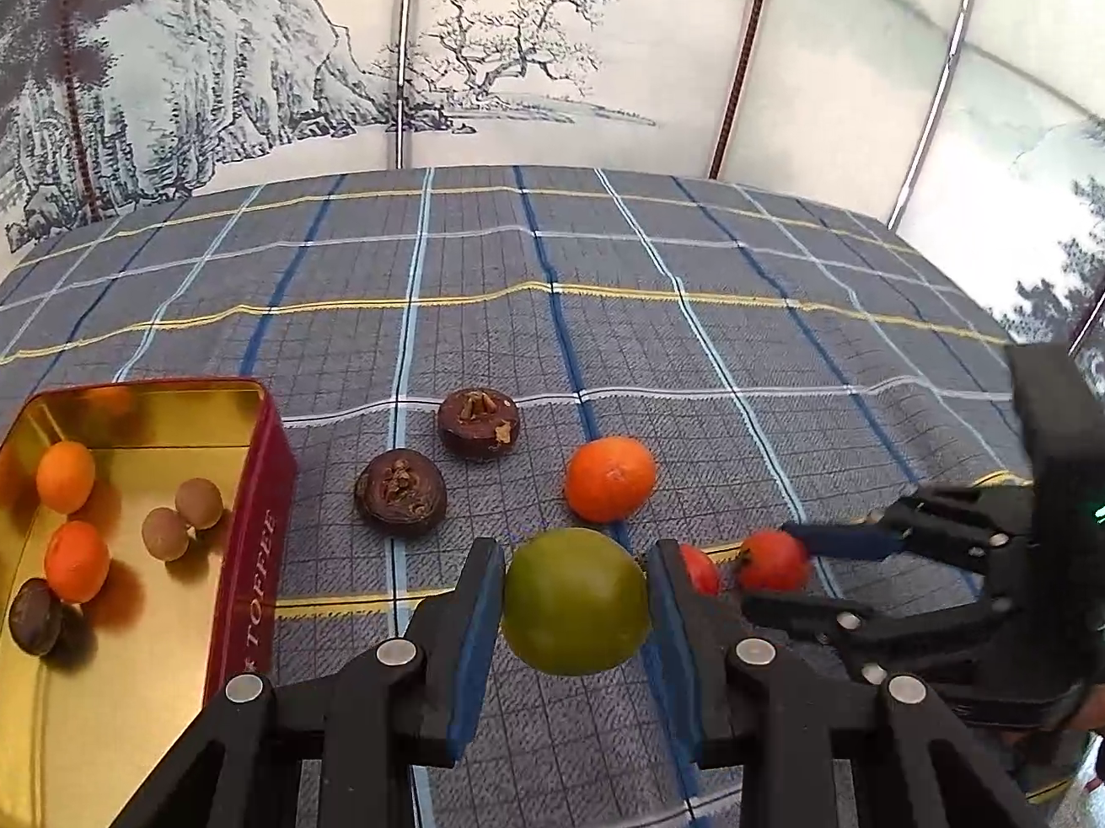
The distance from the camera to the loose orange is 21.7 cm.
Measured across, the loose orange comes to 4.1 cm.
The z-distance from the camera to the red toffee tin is 17.2 cm.
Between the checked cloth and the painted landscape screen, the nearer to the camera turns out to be the checked cloth.
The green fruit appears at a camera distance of 10.5 cm.
